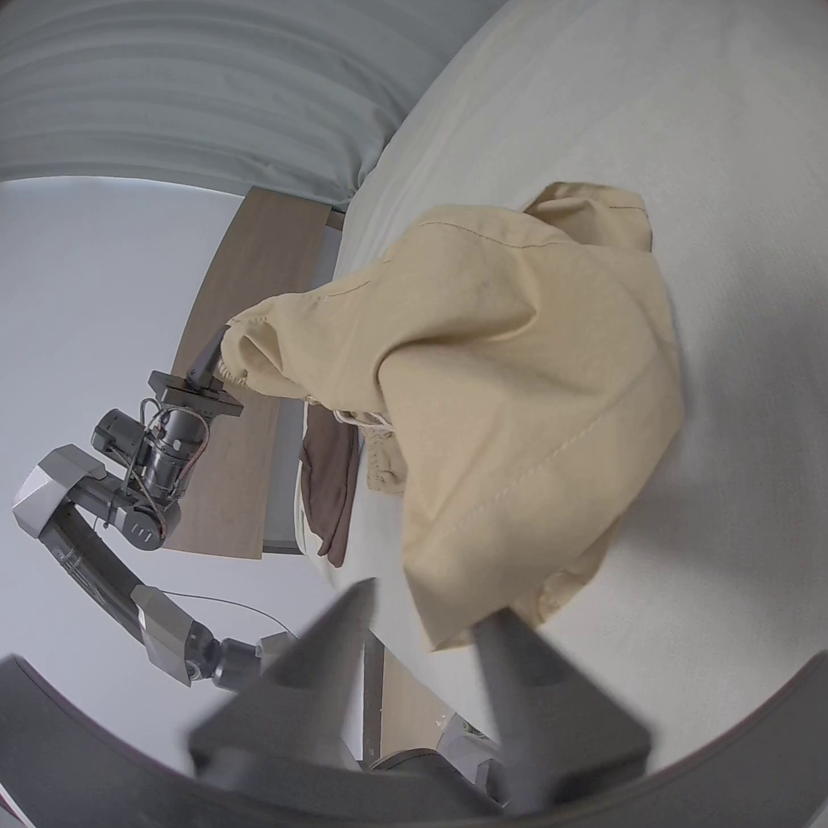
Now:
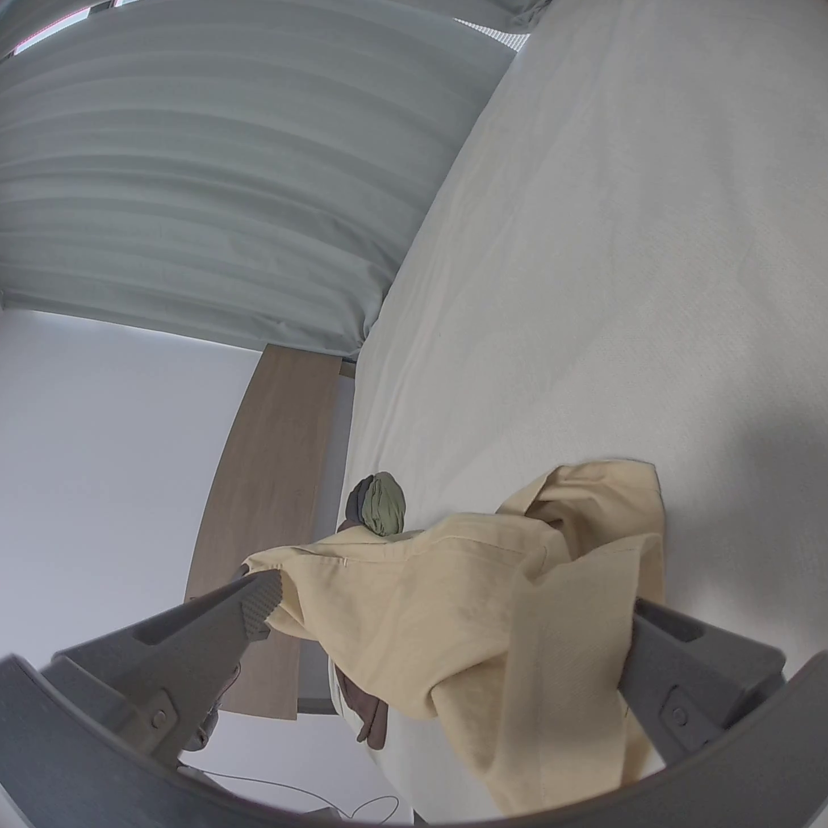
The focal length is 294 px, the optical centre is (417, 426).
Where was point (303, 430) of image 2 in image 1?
[284, 273]
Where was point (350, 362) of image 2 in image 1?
[339, 211]
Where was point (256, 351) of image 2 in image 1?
[239, 196]
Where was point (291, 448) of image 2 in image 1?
[270, 291]
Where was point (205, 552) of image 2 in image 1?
hidden
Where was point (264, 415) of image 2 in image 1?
[244, 257]
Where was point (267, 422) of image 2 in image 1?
[247, 264]
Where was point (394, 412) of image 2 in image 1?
[386, 237]
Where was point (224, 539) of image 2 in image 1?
hidden
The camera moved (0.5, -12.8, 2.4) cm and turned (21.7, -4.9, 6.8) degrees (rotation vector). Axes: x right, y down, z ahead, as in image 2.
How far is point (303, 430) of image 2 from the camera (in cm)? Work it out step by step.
In image 1: (284, 273)
Lens distortion: too large to triangulate
Estimated depth ≈ 116.8 cm
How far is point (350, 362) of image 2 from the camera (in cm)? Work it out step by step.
In image 1: (339, 211)
Lens distortion: too large to triangulate
Estimated depth ≈ 146.7 cm
